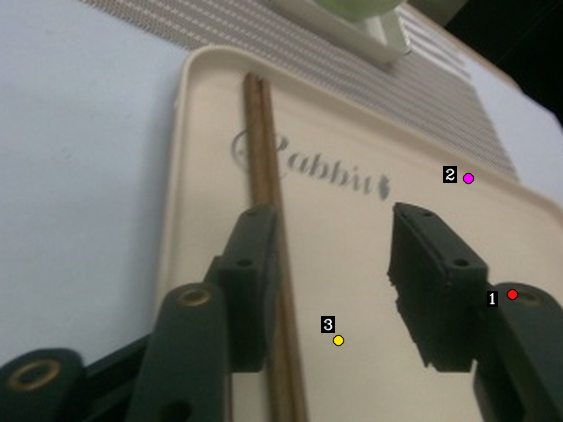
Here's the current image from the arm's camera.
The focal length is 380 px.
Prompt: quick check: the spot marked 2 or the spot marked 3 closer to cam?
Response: The spot marked 3.

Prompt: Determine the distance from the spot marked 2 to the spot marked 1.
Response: 25.5 centimetres.

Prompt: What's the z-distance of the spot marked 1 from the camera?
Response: 6.5 centimetres.

